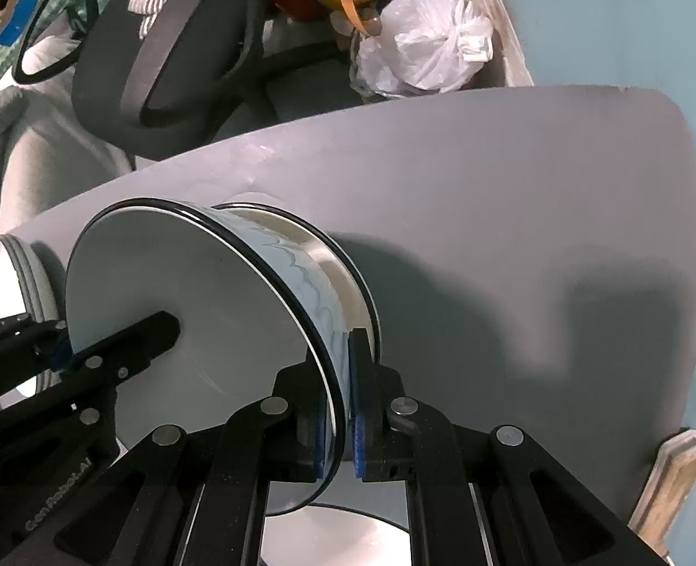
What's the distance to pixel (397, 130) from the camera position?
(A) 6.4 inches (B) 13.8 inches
(A) 6.4 inches
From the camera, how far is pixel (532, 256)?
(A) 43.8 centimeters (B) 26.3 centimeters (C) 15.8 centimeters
(C) 15.8 centimeters
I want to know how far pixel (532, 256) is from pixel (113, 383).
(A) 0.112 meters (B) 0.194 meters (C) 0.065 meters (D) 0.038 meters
(B) 0.194 meters
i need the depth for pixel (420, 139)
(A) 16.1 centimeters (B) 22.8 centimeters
(A) 16.1 centimeters
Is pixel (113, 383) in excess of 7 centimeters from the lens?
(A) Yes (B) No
(A) Yes
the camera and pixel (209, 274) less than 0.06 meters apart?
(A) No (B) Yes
(A) No
